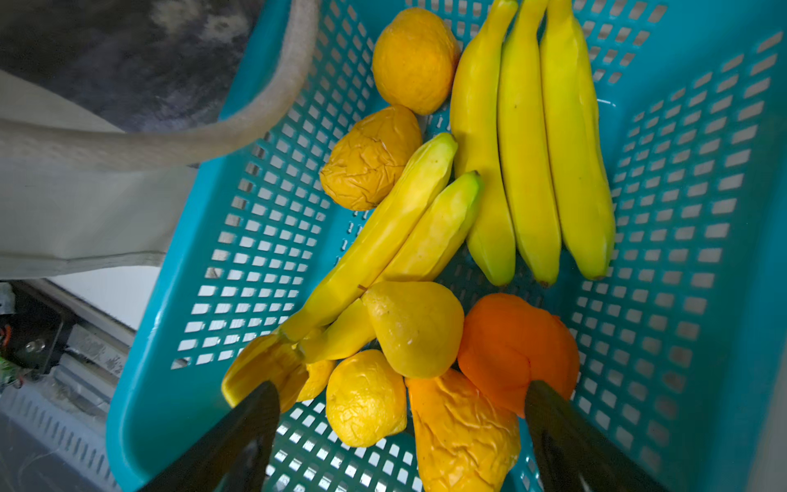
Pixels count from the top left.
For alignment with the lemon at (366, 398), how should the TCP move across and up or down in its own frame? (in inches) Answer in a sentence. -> To center the lemon at (366, 398) on the tool axis, the gripper moves 0.9in left and 3.0in down.
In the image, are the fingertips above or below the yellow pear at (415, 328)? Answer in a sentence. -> In the image, the fingertips are below the yellow pear at (415, 328).
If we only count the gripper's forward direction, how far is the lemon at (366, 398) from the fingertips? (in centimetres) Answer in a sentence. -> Ignoring sideways offset, the lemon at (366, 398) is ahead of the fingertips along the gripper's pointing direction by 5.2cm.
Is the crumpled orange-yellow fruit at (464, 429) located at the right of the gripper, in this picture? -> yes
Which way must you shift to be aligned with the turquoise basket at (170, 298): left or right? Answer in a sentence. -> To bring the tool in line with the turquoise basket at (170, 298), nudge it left.
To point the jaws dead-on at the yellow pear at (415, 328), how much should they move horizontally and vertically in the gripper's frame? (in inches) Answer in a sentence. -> The in-plane displacement from the gripper axis to the yellow pear at (415, 328) amounts to 0.3in right and 0.8in down.
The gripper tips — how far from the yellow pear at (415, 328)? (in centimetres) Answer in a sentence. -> Right now, the yellow pear at (415, 328) is 5.6cm from the gripper tips.
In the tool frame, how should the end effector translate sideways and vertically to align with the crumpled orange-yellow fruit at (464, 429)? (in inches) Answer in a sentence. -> In the tool frame, pointing the fingers straight at the crumpled orange-yellow fruit at (464, 429) calls for a shift of 1.4in right and 2.6in down.
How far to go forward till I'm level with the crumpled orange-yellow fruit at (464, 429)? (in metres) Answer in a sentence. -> The crumpled orange-yellow fruit at (464, 429) lies ahead of the gripper tips, along the gripper axis, by 0.028m.
